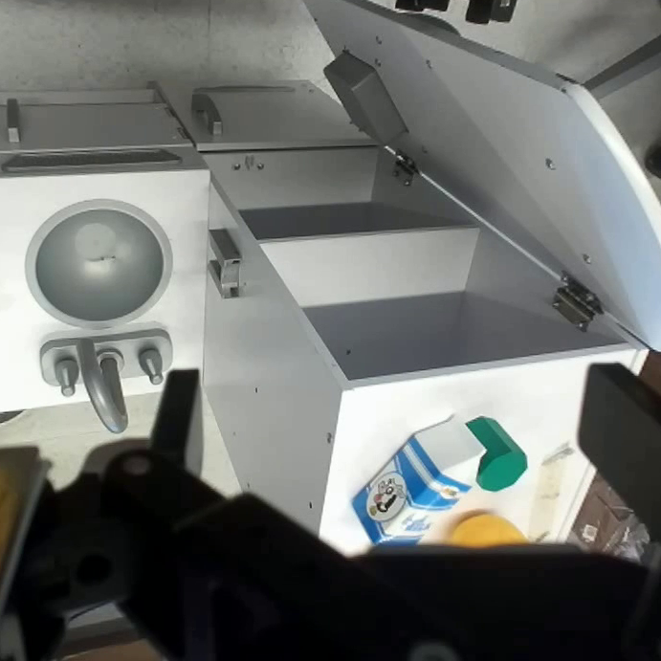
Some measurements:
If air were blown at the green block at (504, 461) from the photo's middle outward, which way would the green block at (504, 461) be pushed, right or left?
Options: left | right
right
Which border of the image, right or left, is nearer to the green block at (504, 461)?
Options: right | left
right
